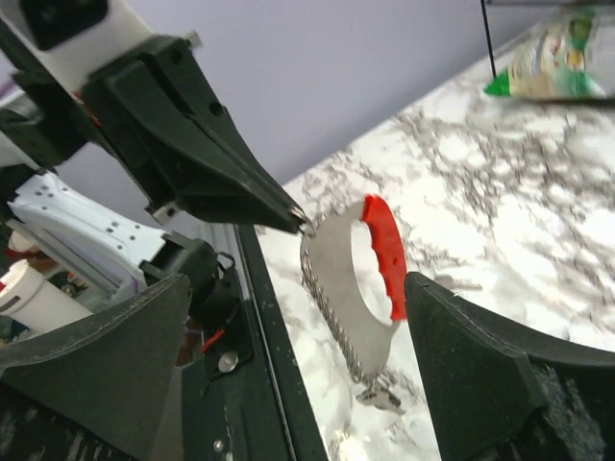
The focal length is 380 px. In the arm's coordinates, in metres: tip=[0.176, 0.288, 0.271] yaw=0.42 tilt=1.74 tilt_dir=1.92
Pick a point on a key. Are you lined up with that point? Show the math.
Key: pixel (473, 287)
Going straight down, the gripper lands: below the image
Gap right in the image ≈ 0.080 m
Gap up in the image ≈ 0.174 m
Image right, in the arm's axes = (cos(yaw), sin(yaw)) = (cos(0.42), sin(0.42)) = (0.913, 0.408)
Image up, in the arm's axes = (-sin(yaw), cos(yaw)) = (-0.408, 0.913)
Move = gap right × image right + gap up × image up = 0.080 × (0.913, 0.408) + 0.174 × (-0.408, 0.913) = (0.002, 0.192) m
Target = tip + move = (0.176, 0.288) + (0.002, 0.192) = (0.178, 0.480) m
Distance to move = √(0.002² + 0.192²) = 0.192 m
Lined up (within 0.02 m)? 0.192 ≥ 0.02, so no
